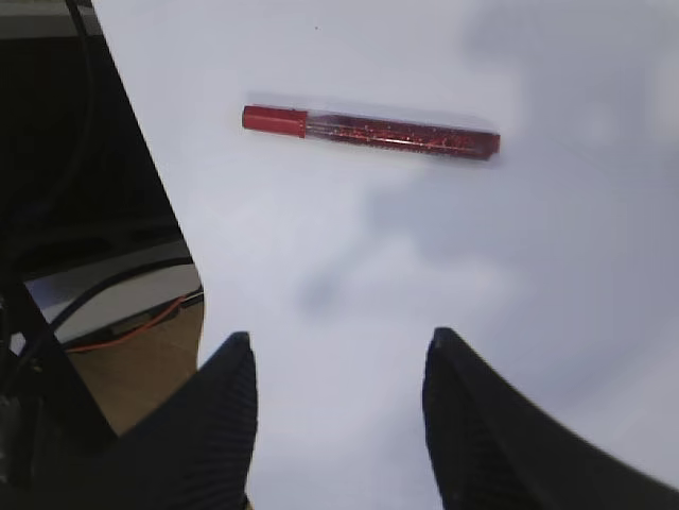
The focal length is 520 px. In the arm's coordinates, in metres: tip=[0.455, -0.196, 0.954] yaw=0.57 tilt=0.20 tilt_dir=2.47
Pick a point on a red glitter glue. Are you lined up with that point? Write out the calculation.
Red glitter glue: at (372, 130)
Spot straight below the gripper: (351, 212)
Error right in the image ≈ 0.010 m
Error up in the image ≈ 0.043 m
Image right, in the arm's axes = (cos(yaw), sin(yaw)) = (cos(0.57), sin(0.57)) = (0.842, 0.540)
Image up, in the arm's axes = (-sin(yaw), cos(yaw)) = (-0.540, 0.842)
Move = error right × image right + error up × image up = 0.010 × (0.842, 0.540) + 0.043 × (-0.540, 0.842) = (-0.015, 0.042) m
Target = tip + move = (0.455, -0.196) + (-0.015, 0.042) = (0.440, -0.154) m
Length of the move = √((-0.015)² + 0.042²) = 0.045 m
Lined up (within 0.02 m)? 0.045 ≥ 0.02, so no
